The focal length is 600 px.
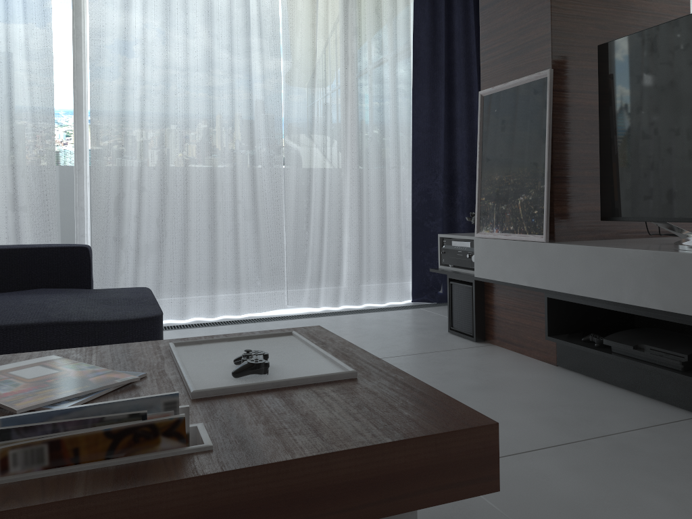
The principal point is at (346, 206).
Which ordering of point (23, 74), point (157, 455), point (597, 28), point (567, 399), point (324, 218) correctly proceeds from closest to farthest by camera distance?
point (157, 455) → point (567, 399) → point (597, 28) → point (23, 74) → point (324, 218)

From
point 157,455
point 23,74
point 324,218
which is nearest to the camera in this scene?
point 157,455

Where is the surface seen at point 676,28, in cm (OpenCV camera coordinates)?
(114, -61, 206)

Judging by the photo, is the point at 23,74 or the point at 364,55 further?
the point at 364,55

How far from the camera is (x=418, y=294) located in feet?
13.5

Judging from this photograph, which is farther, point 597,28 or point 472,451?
point 597,28

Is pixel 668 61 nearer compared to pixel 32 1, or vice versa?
pixel 668 61

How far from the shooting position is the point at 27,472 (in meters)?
0.72

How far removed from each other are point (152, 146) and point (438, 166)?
187 cm

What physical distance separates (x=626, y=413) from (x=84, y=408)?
168 centimetres

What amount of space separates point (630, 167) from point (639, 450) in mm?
1076

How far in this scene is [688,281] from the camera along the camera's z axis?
1800mm

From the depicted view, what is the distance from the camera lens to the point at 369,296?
157 inches

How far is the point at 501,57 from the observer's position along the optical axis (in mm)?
2726

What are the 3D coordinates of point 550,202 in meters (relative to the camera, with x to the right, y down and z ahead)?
(0.84, -0.02, 2.44)

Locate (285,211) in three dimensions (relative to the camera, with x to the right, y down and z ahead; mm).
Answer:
(-379, 31, 3741)

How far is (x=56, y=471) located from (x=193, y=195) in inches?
115

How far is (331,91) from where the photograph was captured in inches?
154

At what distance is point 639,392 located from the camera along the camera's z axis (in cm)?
204

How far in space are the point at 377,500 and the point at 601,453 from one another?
1.03 m

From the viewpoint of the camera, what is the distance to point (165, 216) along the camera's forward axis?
345cm

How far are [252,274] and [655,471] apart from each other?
259 cm

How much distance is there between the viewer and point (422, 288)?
4.12 metres
